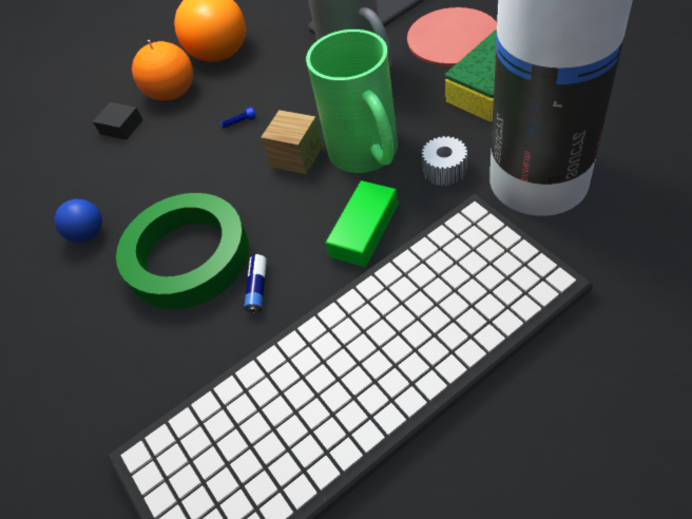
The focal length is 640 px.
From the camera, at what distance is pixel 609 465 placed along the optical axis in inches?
16.31

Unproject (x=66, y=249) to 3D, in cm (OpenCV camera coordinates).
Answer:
(-25.9, -0.9, 60.2)

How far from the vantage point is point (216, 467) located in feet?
1.435

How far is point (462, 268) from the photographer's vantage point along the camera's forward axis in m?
0.507

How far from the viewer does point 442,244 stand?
52.0 cm

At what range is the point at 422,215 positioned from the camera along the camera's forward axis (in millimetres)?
563

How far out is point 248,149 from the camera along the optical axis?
2.125 feet

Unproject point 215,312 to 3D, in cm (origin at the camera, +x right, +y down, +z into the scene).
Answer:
(-10.8, 4.4, 53.4)

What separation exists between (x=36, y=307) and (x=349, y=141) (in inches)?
12.23

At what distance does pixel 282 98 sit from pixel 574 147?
0.332m

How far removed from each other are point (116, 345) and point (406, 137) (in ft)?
1.073

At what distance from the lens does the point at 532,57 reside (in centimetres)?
42.3

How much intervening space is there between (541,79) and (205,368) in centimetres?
33.1

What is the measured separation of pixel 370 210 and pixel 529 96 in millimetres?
165

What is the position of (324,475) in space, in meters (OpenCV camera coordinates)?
(-0.014, 0.143, 0.423)

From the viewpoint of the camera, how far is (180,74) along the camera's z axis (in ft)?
2.228

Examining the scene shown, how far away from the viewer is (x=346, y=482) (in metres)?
0.421
